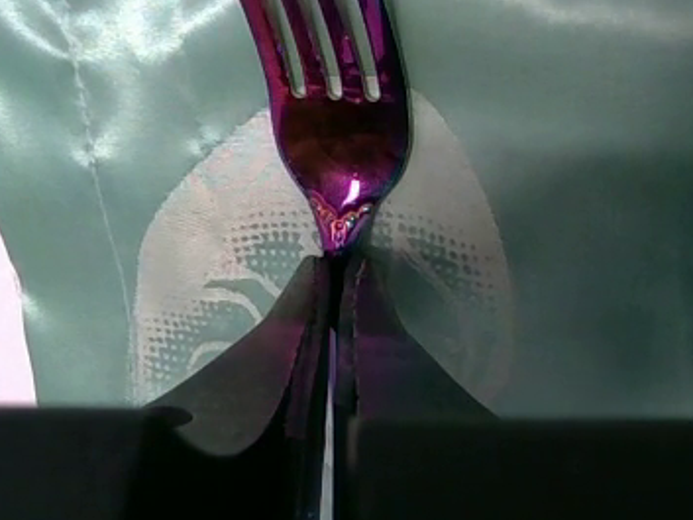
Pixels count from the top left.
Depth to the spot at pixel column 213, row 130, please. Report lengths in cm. 14.7 cm.
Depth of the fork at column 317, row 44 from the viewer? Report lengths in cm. 12.8 cm.
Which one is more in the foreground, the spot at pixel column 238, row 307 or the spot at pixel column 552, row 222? The spot at pixel column 552, row 222.
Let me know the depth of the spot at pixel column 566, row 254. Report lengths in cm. 12.5 cm.
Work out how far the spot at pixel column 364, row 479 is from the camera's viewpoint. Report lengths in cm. 3.3 cm.
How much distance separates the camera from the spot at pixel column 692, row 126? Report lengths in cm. 10.8 cm.
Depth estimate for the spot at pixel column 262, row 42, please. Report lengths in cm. 12.8 cm.
